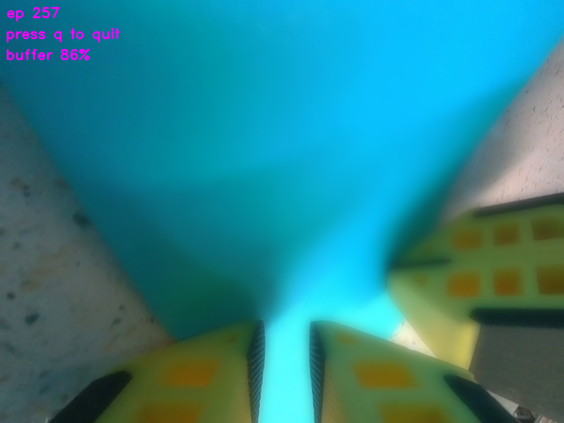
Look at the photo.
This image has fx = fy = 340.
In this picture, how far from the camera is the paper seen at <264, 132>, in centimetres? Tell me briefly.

About 7.1 cm from the camera.

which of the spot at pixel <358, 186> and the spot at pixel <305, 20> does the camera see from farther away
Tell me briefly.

The spot at pixel <358, 186> is more distant.

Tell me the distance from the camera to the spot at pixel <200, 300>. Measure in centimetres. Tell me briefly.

About 7.7 cm from the camera.

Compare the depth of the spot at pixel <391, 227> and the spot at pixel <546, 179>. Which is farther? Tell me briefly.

The spot at pixel <546, 179> sits farther back.

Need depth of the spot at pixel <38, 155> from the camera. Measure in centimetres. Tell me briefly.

It's roughly 5.0 cm from the lens.

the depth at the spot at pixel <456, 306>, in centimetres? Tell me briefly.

10.2 cm or so.

